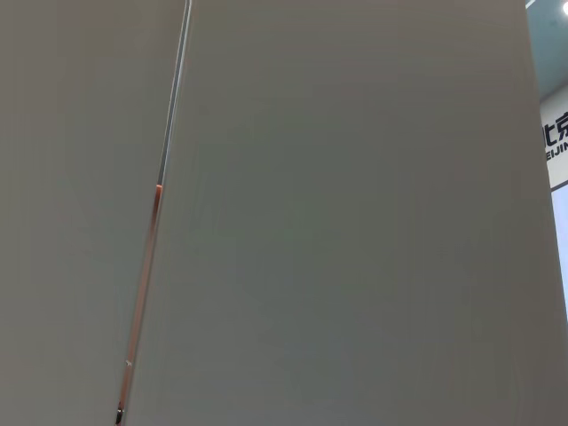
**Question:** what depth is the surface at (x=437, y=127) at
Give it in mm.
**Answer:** 573 mm

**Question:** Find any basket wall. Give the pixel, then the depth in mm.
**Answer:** not found

